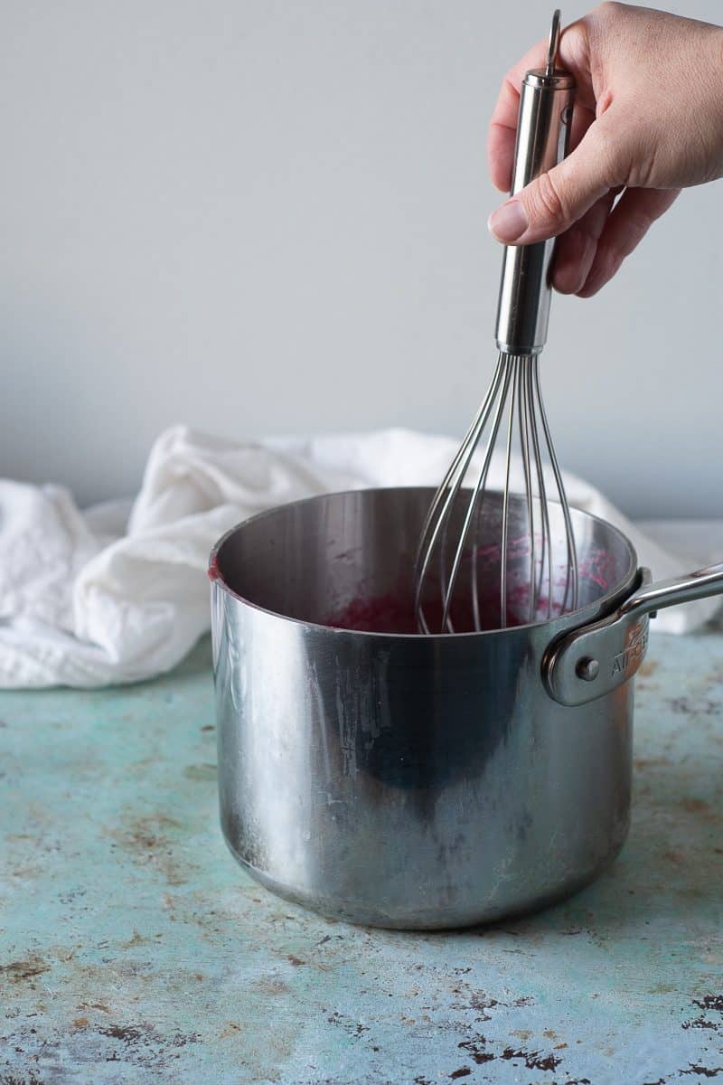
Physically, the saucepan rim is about 152mm in length.
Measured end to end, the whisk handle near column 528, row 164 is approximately 129mm.
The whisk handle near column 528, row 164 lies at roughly 667mm from the camera.
